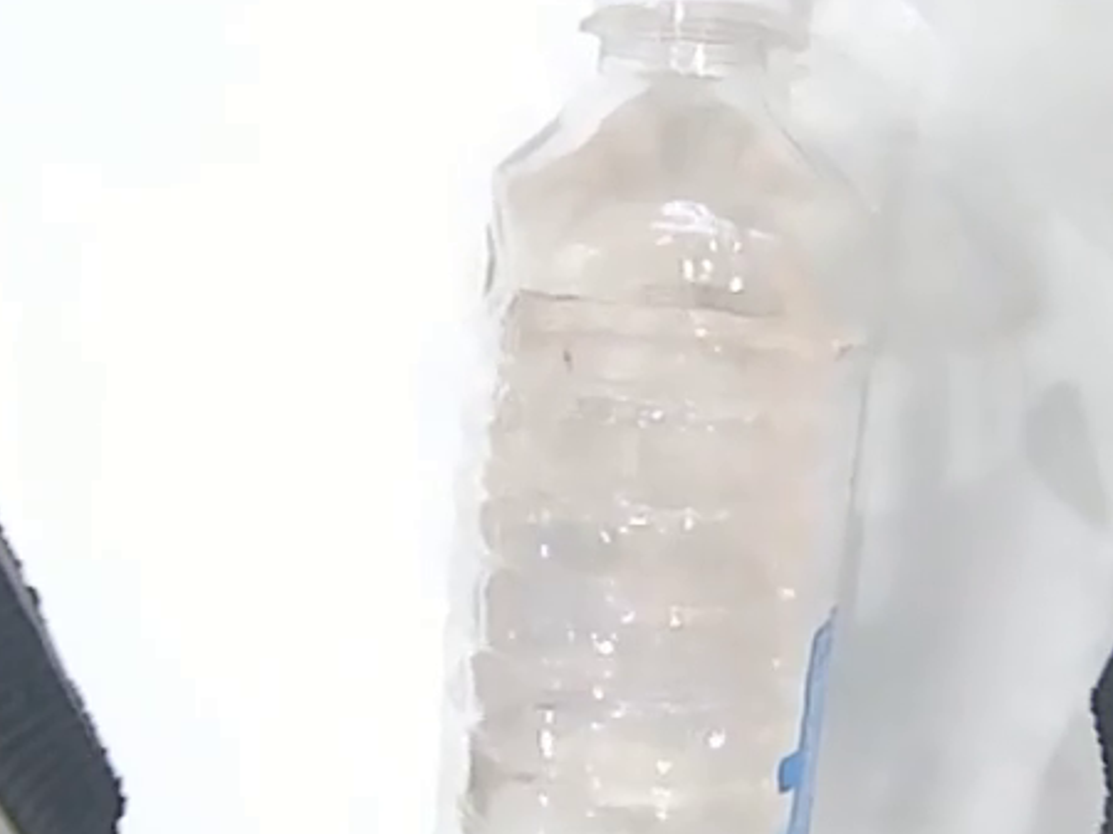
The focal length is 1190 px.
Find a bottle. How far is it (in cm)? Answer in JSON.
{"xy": [654, 545], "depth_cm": 17.0}
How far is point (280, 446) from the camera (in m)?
0.236
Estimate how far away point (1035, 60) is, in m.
0.202
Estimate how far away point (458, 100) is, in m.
0.214
